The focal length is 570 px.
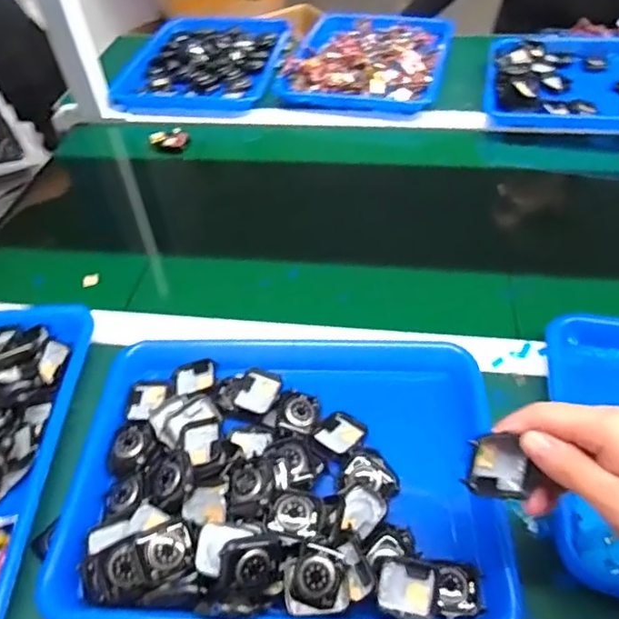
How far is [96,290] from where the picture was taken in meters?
0.640

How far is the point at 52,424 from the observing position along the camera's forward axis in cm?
48.8

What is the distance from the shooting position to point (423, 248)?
1417 mm

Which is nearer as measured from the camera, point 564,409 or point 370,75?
point 564,409

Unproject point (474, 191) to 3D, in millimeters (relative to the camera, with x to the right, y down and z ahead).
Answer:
(363, -261, 1273)

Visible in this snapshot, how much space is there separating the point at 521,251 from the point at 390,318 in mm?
784

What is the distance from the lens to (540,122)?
79.1cm

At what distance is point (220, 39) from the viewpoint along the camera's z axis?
102.2cm

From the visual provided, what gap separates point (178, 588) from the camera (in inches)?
15.05

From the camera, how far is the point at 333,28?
40.09 inches

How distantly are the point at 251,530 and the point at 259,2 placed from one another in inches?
75.70

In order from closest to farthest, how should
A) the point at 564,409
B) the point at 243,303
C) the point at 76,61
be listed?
the point at 564,409 → the point at 243,303 → the point at 76,61

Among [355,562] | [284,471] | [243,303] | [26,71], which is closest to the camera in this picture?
[355,562]

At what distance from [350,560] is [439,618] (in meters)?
0.071

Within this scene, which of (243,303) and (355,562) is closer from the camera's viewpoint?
(355,562)

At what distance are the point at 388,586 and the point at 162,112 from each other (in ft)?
2.461

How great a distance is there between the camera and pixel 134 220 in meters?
1.009

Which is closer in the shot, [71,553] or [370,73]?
[71,553]

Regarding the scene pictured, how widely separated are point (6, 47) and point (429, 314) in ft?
3.537

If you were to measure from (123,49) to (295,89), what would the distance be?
430 millimetres

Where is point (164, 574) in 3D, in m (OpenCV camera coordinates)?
(-0.098, 0.180, 0.387)

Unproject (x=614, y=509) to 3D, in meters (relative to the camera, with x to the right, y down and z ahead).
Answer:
(0.156, 0.102, 0.294)

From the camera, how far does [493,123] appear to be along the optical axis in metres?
0.810
